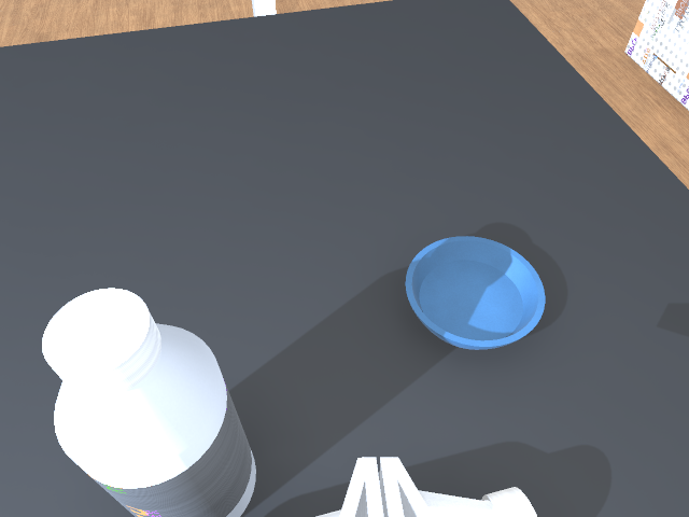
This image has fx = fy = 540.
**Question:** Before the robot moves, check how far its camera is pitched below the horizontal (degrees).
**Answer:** 50°.

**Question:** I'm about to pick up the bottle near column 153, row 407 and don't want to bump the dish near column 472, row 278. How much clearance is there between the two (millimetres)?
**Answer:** 110 mm.

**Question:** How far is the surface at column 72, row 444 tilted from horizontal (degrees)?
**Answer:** 60°.

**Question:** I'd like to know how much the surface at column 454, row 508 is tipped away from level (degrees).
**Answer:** 37°.

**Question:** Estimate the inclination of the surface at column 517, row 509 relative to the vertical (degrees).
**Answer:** 75°.

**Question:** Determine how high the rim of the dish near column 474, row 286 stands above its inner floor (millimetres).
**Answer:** 12 mm.

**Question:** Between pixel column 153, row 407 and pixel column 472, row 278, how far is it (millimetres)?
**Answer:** 215 mm.

